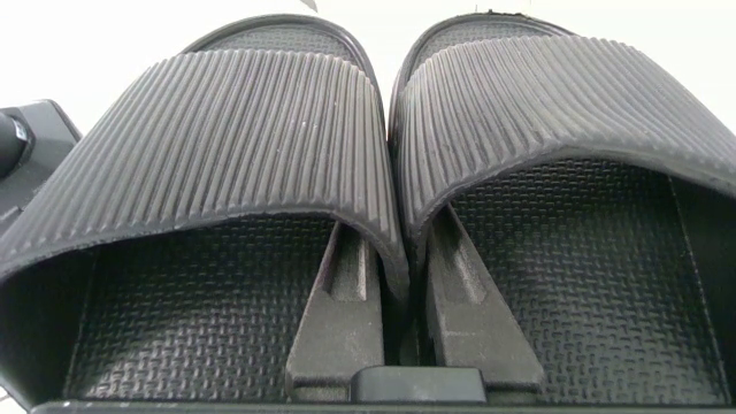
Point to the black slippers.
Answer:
[276,127]

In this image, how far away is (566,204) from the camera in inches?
4.77
